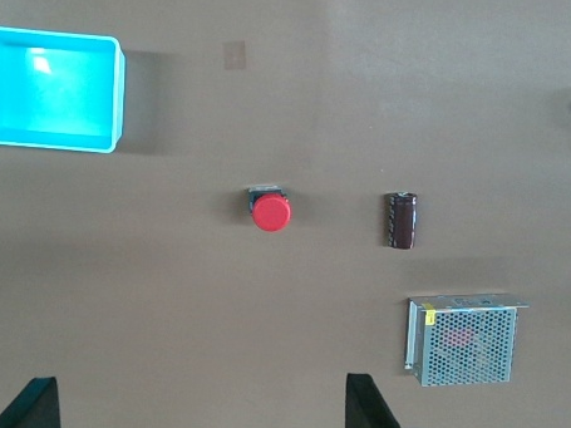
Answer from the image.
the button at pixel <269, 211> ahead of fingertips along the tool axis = 329 millimeters
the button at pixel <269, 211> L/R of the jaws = Right
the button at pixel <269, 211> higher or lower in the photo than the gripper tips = Higher
